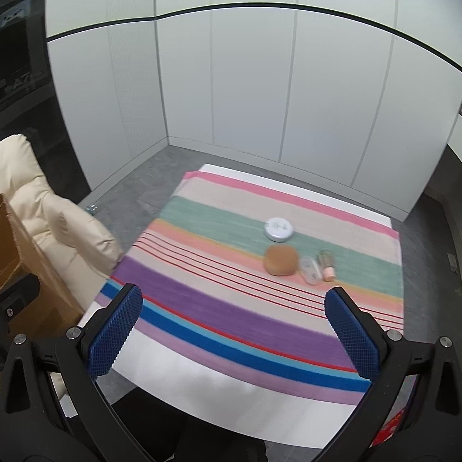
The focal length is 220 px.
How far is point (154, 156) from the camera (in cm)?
152.3
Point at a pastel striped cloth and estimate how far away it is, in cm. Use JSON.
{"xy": [259, 328], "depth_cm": 31.7}
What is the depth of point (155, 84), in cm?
122.8
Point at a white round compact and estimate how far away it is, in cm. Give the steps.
Pixel: (279, 230)
Opposite edges: (264, 229), (293, 229)
Size in the image = 293 − 264 = 29 px
Physical size ≈ 6.1 cm
Distance from the camera = focal length × physical size ÷ size in the image = 220 × 6.1 ÷ 29 = 46.3 cm
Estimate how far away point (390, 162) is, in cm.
93.5
